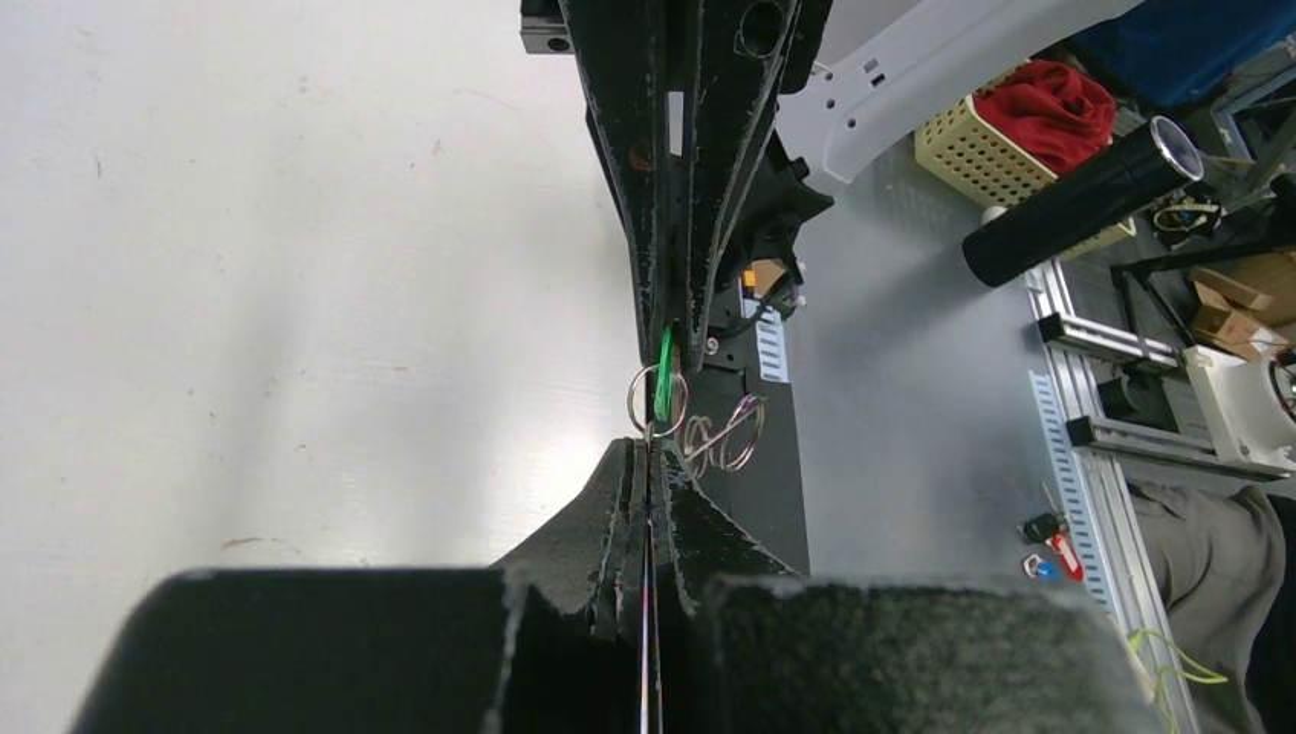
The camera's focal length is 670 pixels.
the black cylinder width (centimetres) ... 7
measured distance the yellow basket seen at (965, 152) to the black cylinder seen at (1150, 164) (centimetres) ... 18
